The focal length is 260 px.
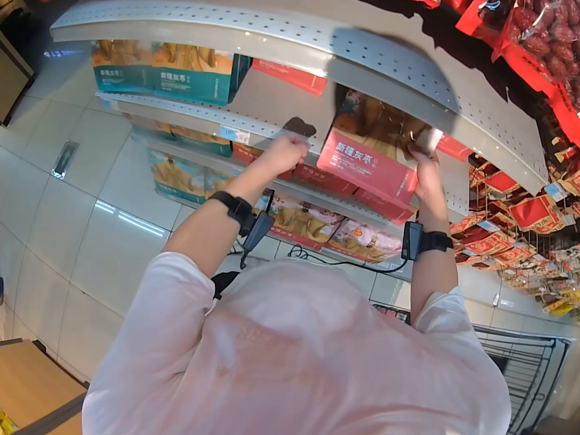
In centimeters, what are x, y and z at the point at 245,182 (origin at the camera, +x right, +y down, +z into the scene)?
(-6.9, -5.5, 39.9)

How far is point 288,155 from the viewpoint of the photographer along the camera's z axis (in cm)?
46.6

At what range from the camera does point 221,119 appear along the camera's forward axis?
61.1 centimetres

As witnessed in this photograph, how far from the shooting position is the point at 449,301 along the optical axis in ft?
1.181

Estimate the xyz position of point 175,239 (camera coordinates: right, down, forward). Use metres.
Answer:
(-0.157, 0.031, 0.332)

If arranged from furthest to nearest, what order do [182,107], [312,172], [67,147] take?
1. [67,147]
2. [312,172]
3. [182,107]

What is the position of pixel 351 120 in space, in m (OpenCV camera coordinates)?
(0.131, -0.201, 0.505)

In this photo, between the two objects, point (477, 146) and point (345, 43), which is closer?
point (345, 43)

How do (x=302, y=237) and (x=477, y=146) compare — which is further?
(x=302, y=237)

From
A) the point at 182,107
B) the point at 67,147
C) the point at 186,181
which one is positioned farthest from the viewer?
the point at 67,147

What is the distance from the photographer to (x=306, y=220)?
1158 millimetres

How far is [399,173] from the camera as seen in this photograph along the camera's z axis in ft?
1.671

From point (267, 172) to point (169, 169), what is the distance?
3.004 ft

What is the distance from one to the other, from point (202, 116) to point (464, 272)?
2221mm

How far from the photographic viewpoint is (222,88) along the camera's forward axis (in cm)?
55.8

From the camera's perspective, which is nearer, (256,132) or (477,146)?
(477,146)

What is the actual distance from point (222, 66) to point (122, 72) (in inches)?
12.33

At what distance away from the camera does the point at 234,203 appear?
38.7cm

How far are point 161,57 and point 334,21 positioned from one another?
0.431 m

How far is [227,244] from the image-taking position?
384 millimetres

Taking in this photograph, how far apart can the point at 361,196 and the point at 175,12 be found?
79.7 cm

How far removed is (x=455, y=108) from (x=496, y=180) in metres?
0.404

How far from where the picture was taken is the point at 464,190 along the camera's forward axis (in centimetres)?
65.3
